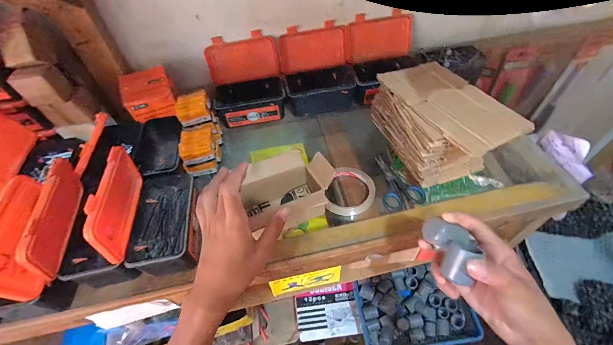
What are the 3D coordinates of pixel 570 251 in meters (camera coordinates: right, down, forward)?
(0.589, 0.176, 0.620)

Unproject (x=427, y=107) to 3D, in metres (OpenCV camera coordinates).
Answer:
(0.185, -0.100, 0.425)

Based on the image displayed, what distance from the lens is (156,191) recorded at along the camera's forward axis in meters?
0.45

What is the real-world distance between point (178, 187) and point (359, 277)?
46.2cm

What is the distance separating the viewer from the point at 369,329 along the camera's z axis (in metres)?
0.73

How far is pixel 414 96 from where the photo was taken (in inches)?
17.33

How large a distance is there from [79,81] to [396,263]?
2.516ft

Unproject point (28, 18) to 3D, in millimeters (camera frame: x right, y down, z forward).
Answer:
(-417, -231, 418)

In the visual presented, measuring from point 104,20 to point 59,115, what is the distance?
0.18m

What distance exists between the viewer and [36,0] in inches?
15.99

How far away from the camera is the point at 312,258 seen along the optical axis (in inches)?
16.48

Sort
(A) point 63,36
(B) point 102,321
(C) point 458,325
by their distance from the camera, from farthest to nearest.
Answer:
(C) point 458,325
(A) point 63,36
(B) point 102,321

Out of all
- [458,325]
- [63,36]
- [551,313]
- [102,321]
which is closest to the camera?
[551,313]

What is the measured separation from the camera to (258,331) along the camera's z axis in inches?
31.87

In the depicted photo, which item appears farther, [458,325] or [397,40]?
[458,325]

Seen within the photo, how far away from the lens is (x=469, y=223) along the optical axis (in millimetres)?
308

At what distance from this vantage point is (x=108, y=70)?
54.6cm

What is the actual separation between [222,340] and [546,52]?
44.40 inches

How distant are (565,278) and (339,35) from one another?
690mm

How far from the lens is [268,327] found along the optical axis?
0.82 m

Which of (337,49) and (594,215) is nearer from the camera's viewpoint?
(337,49)

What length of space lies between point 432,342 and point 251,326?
0.49 m
